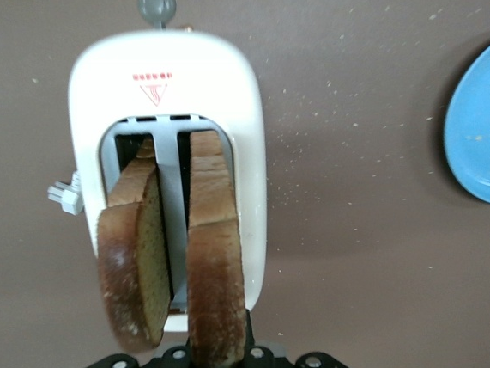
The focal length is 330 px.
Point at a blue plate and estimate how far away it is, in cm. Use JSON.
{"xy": [480, 118], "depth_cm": 36.1}
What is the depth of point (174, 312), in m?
0.26
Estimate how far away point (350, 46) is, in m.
0.34
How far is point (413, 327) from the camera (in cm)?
46.3
